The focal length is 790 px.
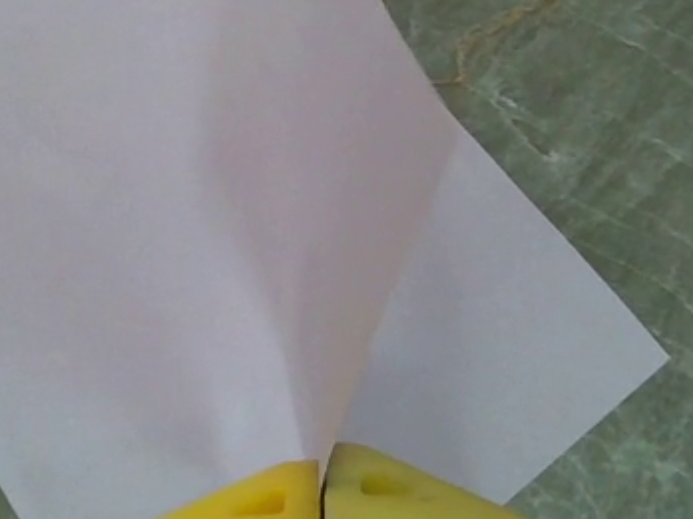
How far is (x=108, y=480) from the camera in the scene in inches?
4.57

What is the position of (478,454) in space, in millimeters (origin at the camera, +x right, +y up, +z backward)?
(20, -30, -124)

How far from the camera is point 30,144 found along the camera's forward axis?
0.442 ft

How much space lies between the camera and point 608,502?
0.403 feet

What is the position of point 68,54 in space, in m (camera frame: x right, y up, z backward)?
(-0.052, 0.038, -0.142)

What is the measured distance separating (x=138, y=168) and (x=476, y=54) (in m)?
0.07

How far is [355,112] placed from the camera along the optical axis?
0.14 meters

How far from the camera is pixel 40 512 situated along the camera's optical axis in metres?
0.11

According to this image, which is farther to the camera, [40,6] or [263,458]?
[40,6]

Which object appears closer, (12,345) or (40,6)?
(12,345)

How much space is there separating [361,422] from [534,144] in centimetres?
6.1

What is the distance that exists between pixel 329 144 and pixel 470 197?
0.089ft

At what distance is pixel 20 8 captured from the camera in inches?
5.71

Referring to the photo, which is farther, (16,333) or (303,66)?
(303,66)

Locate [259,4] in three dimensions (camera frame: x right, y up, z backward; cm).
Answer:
(-1.7, 5.1, -15.2)

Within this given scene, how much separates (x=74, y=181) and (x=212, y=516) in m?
0.08

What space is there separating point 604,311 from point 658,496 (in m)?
0.03

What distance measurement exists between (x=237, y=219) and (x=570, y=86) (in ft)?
0.23

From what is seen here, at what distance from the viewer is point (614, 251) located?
5.48 inches

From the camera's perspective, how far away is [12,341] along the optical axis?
0.12 metres

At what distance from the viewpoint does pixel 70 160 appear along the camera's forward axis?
5.29 inches
